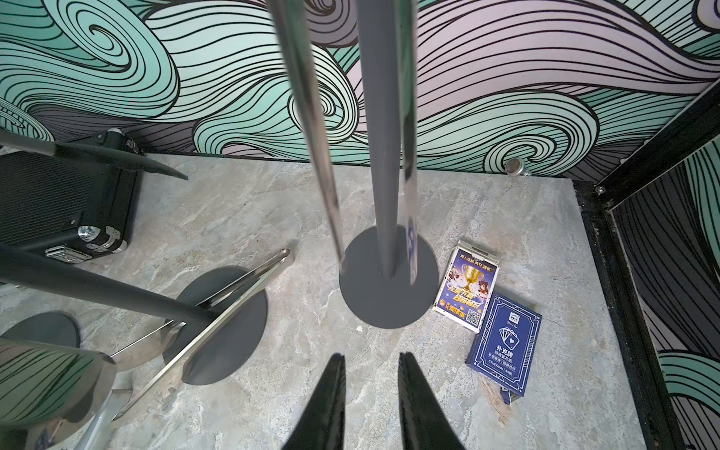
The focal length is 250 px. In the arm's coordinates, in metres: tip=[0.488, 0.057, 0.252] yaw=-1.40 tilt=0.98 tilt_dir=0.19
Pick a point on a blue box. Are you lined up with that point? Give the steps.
Blue box: pixel (503, 345)
Where the gripper would land, going straight down: (374, 374)
Offset right in the image ≈ 0.154 m
Offset up in the image ≈ 0.028 m
Image right, in the arm's axes = (cos(yaw), sin(yaw)) = (cos(-1.40), sin(-1.40)) = (0.170, -0.985)
Image up, in the arm's axes = (-sin(yaw), cos(yaw)) = (0.985, 0.170)
Move = offset right × image right + offset up × image up = 0.154 × (0.170, -0.985) + 0.028 × (0.985, 0.170) = (0.054, -0.147) m
Target = tip + move = (0.488, 0.057) + (0.054, -0.147) = (0.542, -0.090) m
Length of the move = √(0.054² + (-0.147)²) = 0.157 m
Lined up (within 0.02 m)? 0.157 ≥ 0.02, so no
